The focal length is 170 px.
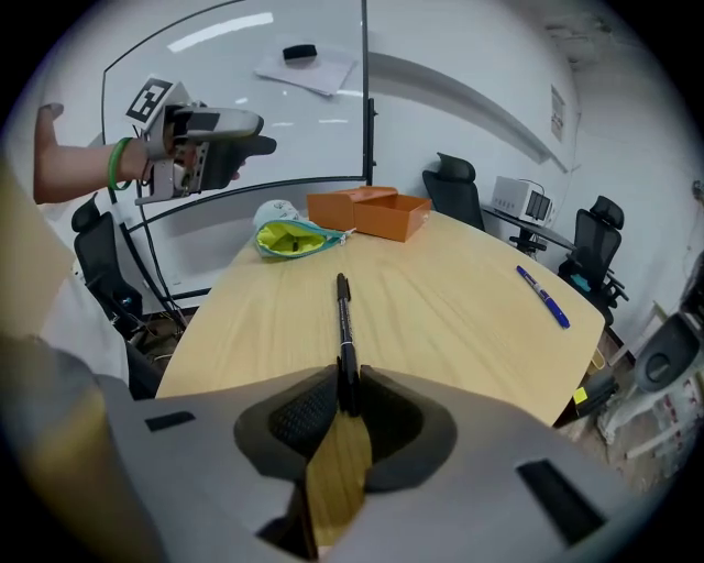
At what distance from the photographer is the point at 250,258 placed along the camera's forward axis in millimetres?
271

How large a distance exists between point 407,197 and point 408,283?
1.235 feet

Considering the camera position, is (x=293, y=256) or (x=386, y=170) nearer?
(x=293, y=256)

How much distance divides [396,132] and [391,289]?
103.0cm

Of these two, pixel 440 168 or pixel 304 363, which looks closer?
pixel 304 363

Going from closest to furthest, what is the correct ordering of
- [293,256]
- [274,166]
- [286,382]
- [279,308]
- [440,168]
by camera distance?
[286,382], [279,308], [293,256], [274,166], [440,168]

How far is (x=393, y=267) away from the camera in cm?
22.6

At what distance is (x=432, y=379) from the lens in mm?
100

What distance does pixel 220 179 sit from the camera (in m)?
0.170

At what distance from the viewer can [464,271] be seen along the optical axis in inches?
8.48

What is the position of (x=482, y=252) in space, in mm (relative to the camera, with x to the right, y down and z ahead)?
(250, -63, 269)

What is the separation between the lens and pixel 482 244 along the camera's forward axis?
0.994 feet

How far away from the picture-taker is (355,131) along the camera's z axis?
0.489 meters

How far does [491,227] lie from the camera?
4.111 ft

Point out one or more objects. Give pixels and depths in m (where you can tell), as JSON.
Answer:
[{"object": "slim black pen", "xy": [343, 324], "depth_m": 0.139}, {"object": "green zip", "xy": [292, 236]}]

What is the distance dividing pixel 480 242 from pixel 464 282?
20.5cm

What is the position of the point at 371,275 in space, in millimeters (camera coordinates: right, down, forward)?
(25, -12, 212)

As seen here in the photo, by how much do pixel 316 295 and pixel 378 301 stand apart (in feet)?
0.229
